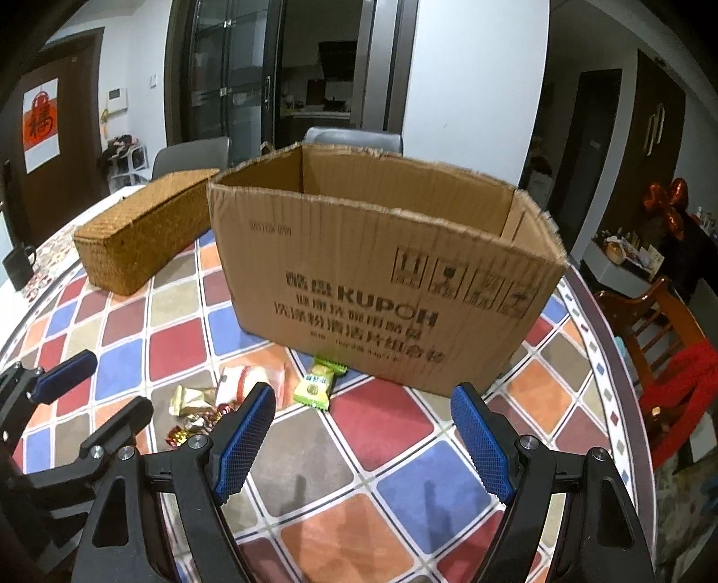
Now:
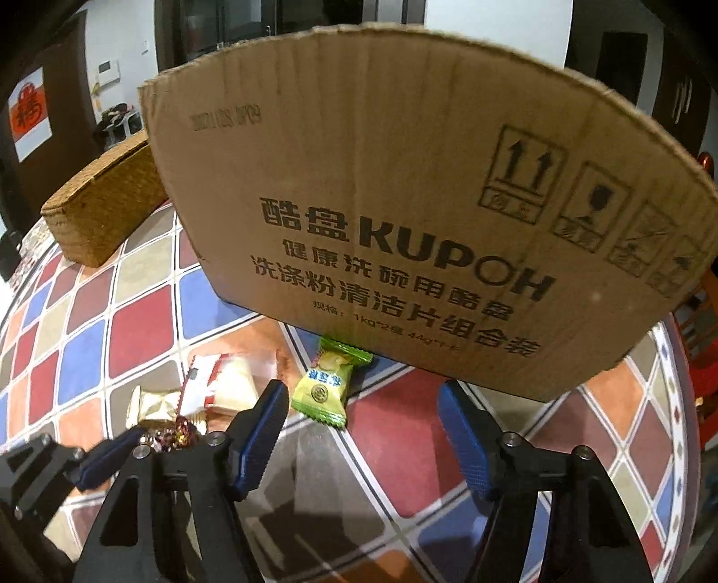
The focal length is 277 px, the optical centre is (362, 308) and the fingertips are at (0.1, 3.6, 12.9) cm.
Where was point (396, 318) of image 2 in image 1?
[359, 341]
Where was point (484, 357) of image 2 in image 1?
[414, 364]
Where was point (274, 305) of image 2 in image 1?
[285, 334]
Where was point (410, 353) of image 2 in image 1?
[370, 364]
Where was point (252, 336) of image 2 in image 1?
[266, 355]
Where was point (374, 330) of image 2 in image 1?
[347, 349]
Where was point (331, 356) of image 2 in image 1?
[320, 367]
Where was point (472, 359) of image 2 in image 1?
[407, 366]
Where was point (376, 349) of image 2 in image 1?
[349, 363]
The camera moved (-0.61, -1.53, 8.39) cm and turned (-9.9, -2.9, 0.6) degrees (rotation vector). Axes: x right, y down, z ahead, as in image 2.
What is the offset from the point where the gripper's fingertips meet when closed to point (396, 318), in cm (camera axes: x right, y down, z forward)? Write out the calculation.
Same point in image 1: (359, 341)
Lens distortion: small
Corrected for the turn = (359, 341) rotated by (9.9, 2.9, -0.6) degrees = (373, 293)
Parallax in y = 293 - 318 = -25 px
Pixels from centre = 293 - 308 = -15 px
Depth = (focal length · move down - pixels from centre · move ahead) / parallax = (277 · (-1.53) - (-15) · 8.39) / (-25) = (-423.81 - (-125.85)) / (-25) = -297.96 / (-25) = 11.9 cm
Right of the camera = (x - centre x) · depth / focal length = (396 - 362) · 11.9 / 277 = 1.5 cm
Down from the camera = (y - centre y) · depth / focal length = (318 - 308) · 11.9 / 277 = 0.4 cm
From the fingertips = (right, down, depth) - fingertips = (1.5, 0.4, 11.9) - (0.1, 3.6, 12.9) = (1.4, -3.2, -1.0) cm
Between the fingers? no
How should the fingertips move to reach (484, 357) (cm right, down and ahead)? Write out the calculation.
Same point in image 1: (414, 364)
Lens distortion: too large to triangulate
Depth ≈ 11.4 cm
Right of the camera ≈ 5.4 cm
Down from the camera ≈ 2.2 cm
From the fingertips = (right, down, depth) - fingertips = (5.4, 2.2, 11.4) - (0.1, 3.6, 12.9) = (5.3, -1.4, -1.5) cm
Between the fingers? no
